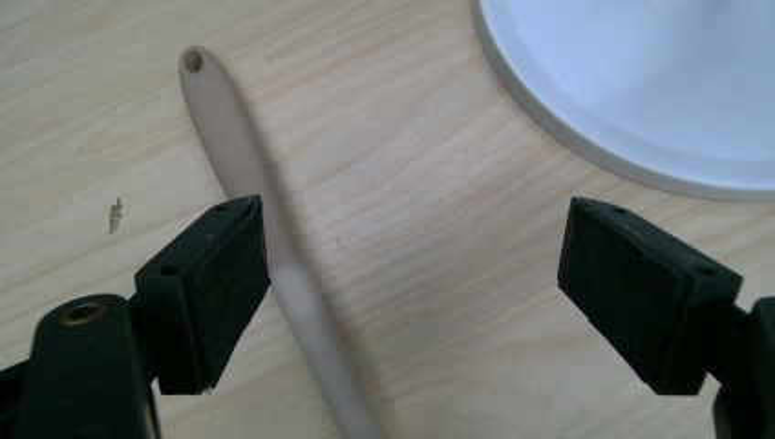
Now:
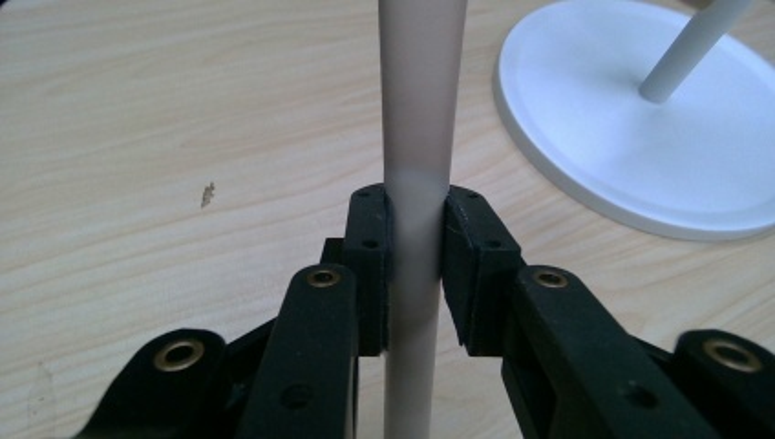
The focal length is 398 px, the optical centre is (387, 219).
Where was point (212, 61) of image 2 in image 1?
[98, 23]
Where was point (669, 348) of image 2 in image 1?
hidden
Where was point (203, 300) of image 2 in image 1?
hidden
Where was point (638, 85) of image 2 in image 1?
out of view
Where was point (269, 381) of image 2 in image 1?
on the gripper
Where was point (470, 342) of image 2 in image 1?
on the gripper
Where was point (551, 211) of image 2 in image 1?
[551, 180]
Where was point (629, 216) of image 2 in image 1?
[662, 179]
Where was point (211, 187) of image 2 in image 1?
[117, 205]
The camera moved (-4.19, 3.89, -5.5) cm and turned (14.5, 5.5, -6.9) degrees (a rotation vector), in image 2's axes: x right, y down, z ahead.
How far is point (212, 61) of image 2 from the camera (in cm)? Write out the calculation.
Match in image 1: (98, 23)
Lens distortion: small
Corrected for the turn = (98, 23) rotated by (-14.5, -5.5, 6.9) degrees = (88, 94)
Shift in x = 88 − 212 = -124 px
Pixels from centre = 88 − 387 = -299 px
Depth = (focal length × move right − pixels from centre × move ahead) / shift = (398 × (-4.19) − (-299) × (-5.5)) / (-124) = (-1667.62 − 1644.5) / (-124) = -3312.12 / (-124) = 26.7 cm
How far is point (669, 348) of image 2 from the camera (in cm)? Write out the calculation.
Match in image 1: hidden, so can't triangulate
Depth by eye ≈ 19.2 cm
